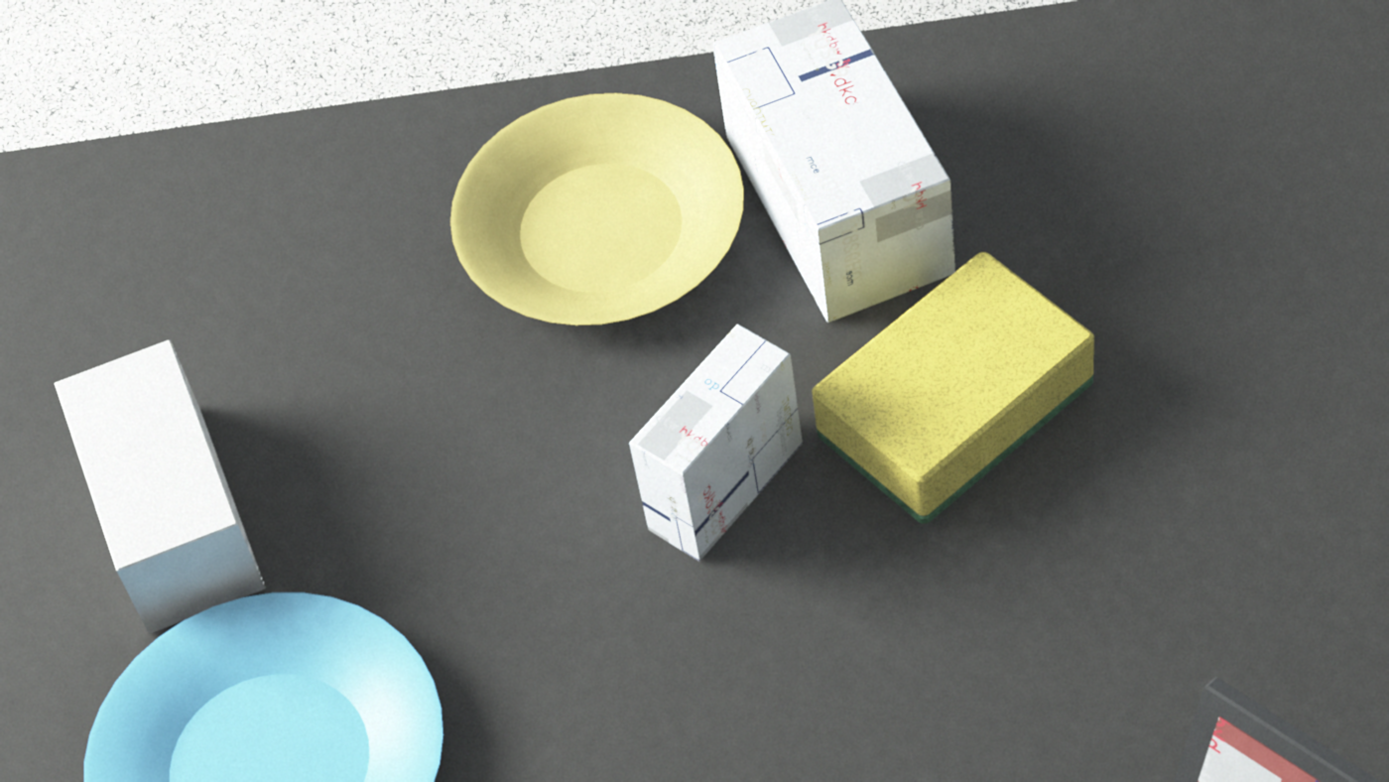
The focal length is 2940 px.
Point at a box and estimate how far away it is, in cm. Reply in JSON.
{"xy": [835, 159], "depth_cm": 138.8}
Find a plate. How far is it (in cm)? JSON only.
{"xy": [596, 208], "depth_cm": 147.6}
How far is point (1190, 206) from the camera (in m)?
1.44
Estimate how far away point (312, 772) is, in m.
1.31
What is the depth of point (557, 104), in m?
1.50
